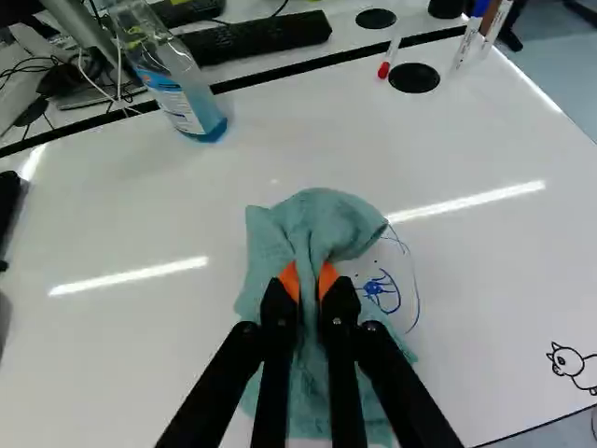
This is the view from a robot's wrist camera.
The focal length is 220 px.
is the green towel at (323,218) further away than 8 centimeters from cam
(A) Yes
(B) No
(A) Yes
How far back from the lens is the table at (140,215)?
(A) 34 centimeters
(B) 62 centimeters
(A) 34 centimeters
Along the viewing direction, how far away is point (143,121)?
(A) 67 centimeters
(B) 43 centimeters
(C) 105 centimeters
(D) 28 centimeters
(B) 43 centimeters
I need the actual distance from the table at (140,215) to point (214,387), not the on-screen one.
(A) 34 centimeters
(B) 19 centimeters
(A) 34 centimeters
